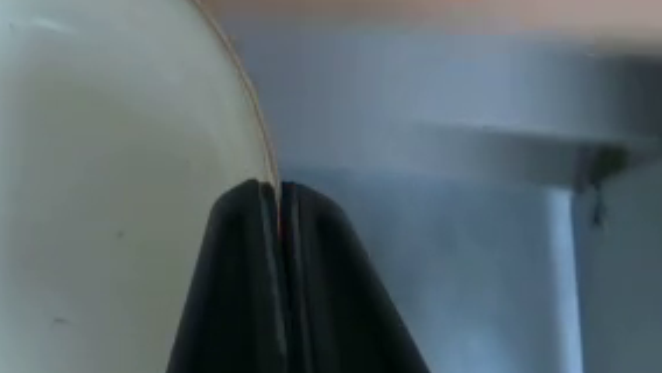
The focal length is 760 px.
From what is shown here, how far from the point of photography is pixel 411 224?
905 mm

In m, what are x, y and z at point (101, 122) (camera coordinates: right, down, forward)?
(-0.051, -0.014, 0.166)

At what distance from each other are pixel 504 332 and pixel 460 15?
2.394 feet

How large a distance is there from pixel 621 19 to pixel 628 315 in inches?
16.32

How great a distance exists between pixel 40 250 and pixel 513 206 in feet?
2.488

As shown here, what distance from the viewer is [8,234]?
166 millimetres

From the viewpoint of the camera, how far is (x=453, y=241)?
90.3cm

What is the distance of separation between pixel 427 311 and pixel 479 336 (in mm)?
63

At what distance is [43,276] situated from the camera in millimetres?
165

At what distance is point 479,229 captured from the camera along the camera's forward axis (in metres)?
0.897

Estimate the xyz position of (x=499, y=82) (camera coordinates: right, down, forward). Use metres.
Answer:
(0.114, -0.070, 0.549)

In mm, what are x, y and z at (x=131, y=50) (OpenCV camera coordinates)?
(-43, -30, 165)

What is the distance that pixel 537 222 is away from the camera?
0.878m

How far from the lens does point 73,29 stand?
6.55 inches

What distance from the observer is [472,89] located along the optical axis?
0.551 metres

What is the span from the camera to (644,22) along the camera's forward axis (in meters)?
0.209

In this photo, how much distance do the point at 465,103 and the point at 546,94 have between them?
5.3 cm

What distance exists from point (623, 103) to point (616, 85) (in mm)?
13
